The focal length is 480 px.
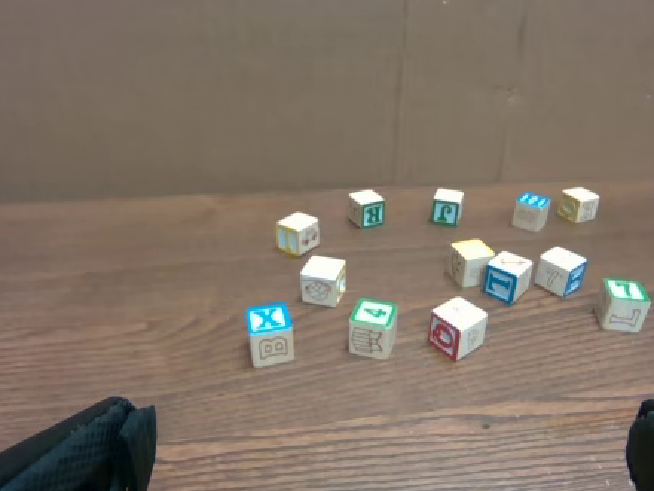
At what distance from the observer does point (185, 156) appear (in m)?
0.617

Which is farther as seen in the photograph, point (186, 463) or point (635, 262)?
point (635, 262)

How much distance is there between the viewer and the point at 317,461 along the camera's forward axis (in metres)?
0.279

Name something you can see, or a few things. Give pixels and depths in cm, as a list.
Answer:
- cardboard wall (193, 90): 57.9 cm

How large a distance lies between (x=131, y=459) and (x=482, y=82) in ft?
1.956

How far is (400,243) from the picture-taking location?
19.80 inches

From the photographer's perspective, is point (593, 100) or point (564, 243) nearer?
point (564, 243)

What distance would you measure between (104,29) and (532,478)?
583 millimetres

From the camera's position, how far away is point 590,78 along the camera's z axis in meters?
0.593

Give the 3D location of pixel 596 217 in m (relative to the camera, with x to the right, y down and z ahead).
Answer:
(0.322, -0.033, 0.548)

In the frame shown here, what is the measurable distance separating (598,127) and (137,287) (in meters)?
0.599

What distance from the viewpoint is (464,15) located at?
548 millimetres

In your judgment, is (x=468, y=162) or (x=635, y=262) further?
(x=468, y=162)

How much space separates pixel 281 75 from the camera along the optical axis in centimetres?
57.2

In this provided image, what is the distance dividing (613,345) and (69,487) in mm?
383

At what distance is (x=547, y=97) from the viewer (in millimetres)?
601

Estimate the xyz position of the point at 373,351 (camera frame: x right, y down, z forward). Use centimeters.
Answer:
(3.5, 7.8, 35.0)

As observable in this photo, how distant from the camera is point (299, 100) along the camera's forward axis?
0.587m
